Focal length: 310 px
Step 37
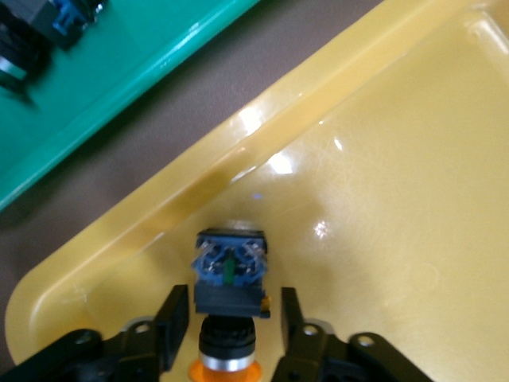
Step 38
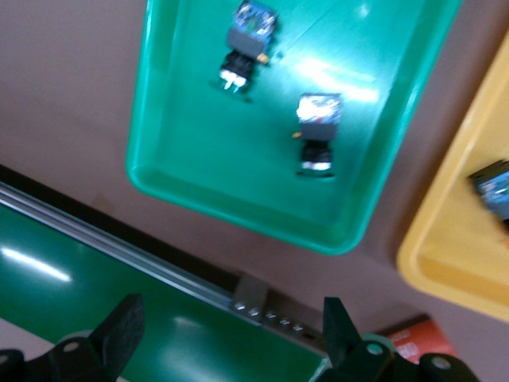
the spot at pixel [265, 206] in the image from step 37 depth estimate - 17cm
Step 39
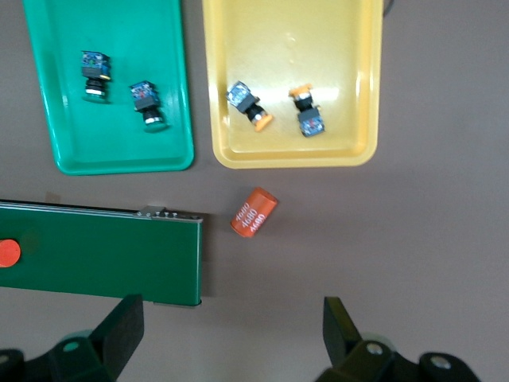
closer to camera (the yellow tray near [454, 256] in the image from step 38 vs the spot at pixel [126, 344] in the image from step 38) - the spot at pixel [126, 344] in the image from step 38
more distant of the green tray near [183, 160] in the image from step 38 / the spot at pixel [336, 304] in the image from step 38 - the green tray near [183, 160] in the image from step 38
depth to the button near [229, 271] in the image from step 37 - 14cm
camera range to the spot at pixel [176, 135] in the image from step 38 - 33cm
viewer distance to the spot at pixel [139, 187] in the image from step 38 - 33cm
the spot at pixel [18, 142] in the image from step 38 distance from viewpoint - 37cm
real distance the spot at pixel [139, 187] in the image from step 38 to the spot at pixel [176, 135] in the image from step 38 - 7cm
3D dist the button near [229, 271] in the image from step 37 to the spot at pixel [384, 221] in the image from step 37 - 9cm
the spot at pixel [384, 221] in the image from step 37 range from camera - 17cm
